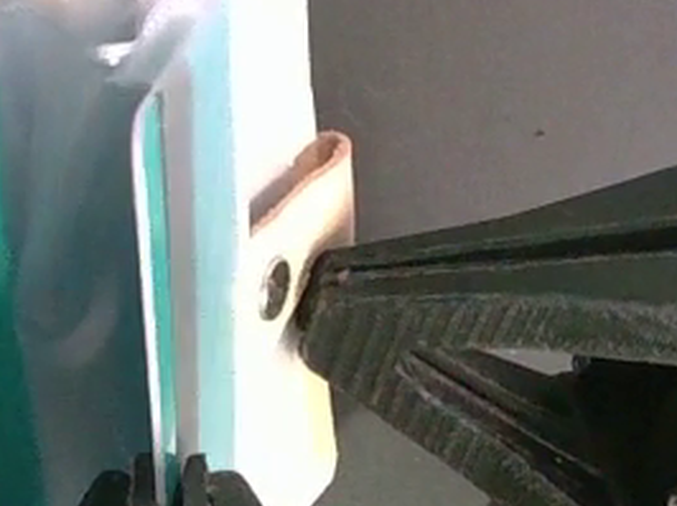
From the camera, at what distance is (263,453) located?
156 mm

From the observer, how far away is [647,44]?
16.17 inches

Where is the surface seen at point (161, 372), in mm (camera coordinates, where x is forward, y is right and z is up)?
(107, -19, -13)

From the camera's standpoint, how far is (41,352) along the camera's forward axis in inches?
4.27

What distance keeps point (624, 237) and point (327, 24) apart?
0.199ft

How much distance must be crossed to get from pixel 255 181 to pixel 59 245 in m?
0.043

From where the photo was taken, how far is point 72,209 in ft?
0.345

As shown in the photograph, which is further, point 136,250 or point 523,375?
point 523,375

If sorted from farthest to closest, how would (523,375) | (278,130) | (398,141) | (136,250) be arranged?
(398,141) > (523,375) > (278,130) > (136,250)

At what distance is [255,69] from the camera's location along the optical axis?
0.464 ft

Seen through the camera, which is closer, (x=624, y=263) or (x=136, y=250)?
(x=136, y=250)

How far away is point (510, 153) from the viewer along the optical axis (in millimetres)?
273

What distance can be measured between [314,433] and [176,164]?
7.8 centimetres

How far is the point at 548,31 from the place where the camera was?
11.59 inches

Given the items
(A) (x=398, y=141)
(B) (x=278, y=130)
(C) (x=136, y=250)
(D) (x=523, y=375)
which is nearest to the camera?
(C) (x=136, y=250)

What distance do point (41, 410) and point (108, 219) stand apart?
0.024 m

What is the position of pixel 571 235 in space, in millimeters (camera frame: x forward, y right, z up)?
(167, 36, 3)

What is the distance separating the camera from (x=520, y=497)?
17.0 centimetres

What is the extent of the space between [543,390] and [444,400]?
0.082ft

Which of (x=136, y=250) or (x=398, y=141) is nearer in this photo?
(x=136, y=250)

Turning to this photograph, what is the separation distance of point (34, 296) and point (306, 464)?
8.0cm

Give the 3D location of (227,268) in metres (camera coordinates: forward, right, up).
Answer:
(0.131, -0.015, -0.002)

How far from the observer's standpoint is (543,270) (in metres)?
0.157
